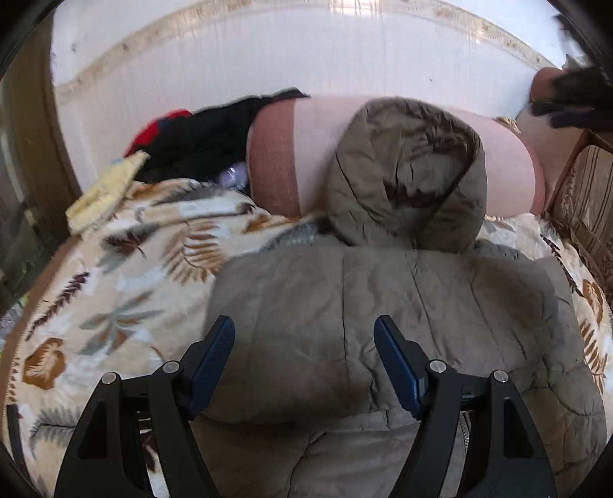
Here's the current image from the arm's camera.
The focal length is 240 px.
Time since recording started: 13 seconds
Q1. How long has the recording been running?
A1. 13 seconds

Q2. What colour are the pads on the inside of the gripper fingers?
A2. Dark blue

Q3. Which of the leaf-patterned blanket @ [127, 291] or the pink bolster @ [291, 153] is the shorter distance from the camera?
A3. leaf-patterned blanket

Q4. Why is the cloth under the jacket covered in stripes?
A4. It isn't striped; the cloth has a leaf pattern.

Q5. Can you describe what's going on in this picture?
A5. A hooded padded jacket is laid out on a surface covered with a leaf-patterned cloth, with a long rounded cushion behind it. Two black gripper fingers with blue inner pads reach in from the bottom, and some dark and red fabric is piled at the back left.

